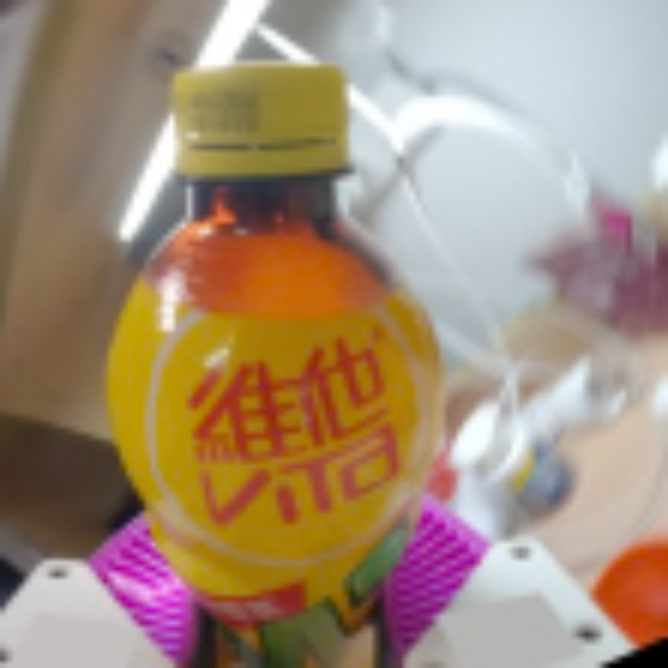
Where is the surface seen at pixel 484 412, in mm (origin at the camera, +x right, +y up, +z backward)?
(123, -65, -414)

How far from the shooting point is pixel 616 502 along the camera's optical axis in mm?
356

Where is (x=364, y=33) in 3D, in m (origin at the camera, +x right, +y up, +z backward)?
(0.036, 0.301, -0.469)

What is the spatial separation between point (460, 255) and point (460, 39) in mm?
249

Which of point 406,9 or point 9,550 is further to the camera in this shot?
point 9,550

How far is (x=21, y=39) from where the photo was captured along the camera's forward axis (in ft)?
0.513

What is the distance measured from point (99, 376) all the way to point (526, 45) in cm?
54.1

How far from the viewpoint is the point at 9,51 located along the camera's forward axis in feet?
0.507

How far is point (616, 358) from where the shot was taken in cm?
43.2

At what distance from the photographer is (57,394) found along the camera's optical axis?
0.451 metres

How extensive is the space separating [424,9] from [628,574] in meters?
0.501

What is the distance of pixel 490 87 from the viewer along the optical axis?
0.477 meters

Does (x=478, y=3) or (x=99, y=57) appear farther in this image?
(x=478, y=3)

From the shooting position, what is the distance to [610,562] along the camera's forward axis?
0.232m

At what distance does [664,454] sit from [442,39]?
42.9 centimetres

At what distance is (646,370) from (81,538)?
0.786m

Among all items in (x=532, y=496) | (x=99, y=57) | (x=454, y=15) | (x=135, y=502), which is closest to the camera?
(x=99, y=57)

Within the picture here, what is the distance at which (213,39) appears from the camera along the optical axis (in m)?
0.226

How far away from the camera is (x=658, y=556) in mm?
214

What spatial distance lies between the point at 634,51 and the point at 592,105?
0.258ft

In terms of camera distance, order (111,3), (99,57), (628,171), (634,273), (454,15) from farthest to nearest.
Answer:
(628,171)
(454,15)
(634,273)
(99,57)
(111,3)

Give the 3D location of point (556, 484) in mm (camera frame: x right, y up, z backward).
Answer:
(187, -129, -399)

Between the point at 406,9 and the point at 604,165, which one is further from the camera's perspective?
the point at 604,165
